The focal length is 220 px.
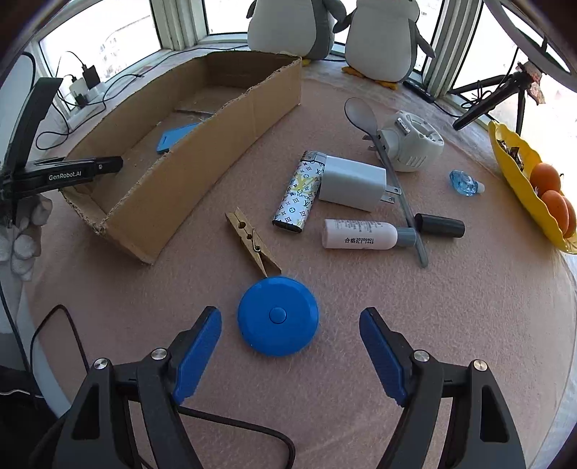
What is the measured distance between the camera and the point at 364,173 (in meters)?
0.146

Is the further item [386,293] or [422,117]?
[422,117]

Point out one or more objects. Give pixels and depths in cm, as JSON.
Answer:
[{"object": "black cap", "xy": [437, 226], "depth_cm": 15.5}, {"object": "grey spoon", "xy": [382, 152], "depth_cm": 16.8}, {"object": "wooden clothespin", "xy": [252, 244], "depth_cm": 14.9}, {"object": "box", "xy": [202, 144], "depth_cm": 13.4}, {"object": "white charger", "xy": [351, 182], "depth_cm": 14.7}, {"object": "white tube", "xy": [364, 235], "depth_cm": 14.5}]

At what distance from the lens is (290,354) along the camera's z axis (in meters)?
0.123

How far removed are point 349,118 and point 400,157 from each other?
5.7 centimetres

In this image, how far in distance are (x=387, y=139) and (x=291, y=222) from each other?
0.118 m

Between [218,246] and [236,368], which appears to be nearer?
[236,368]

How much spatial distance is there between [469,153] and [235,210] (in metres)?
0.330

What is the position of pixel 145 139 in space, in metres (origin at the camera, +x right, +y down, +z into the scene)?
(-0.182, -0.140, 0.212)

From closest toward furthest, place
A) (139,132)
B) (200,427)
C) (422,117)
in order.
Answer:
(200,427)
(139,132)
(422,117)

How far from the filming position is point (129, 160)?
197mm

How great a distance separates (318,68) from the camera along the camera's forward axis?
0.988 feet

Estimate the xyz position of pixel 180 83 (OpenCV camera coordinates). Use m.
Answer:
(-0.151, -0.232, 0.217)

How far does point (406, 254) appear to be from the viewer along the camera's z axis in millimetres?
159

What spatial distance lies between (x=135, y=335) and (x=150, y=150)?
0.644ft

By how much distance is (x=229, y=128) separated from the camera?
0.150 metres

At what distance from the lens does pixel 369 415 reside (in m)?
0.113

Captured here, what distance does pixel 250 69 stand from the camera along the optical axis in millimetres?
217
